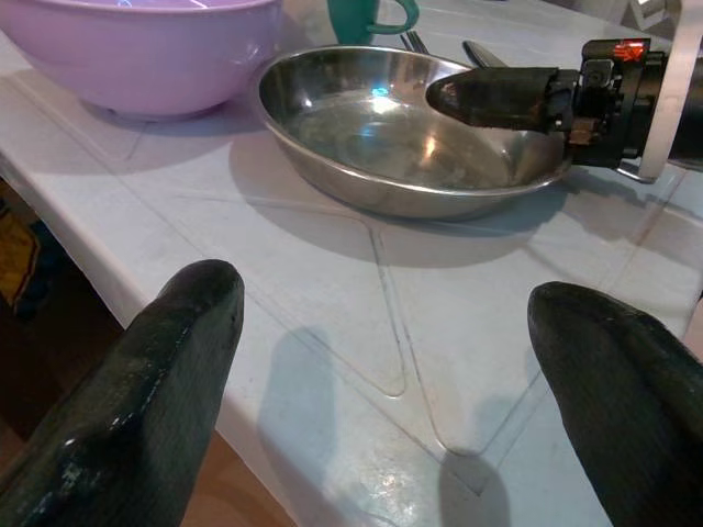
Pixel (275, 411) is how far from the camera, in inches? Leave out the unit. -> 5.3
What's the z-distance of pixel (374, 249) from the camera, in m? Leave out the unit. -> 0.189
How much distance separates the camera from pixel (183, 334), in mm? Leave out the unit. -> 68
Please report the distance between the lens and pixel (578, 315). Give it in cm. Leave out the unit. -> 8.3
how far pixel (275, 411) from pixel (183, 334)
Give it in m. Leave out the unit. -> 0.074
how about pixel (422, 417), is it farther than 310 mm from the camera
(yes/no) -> no
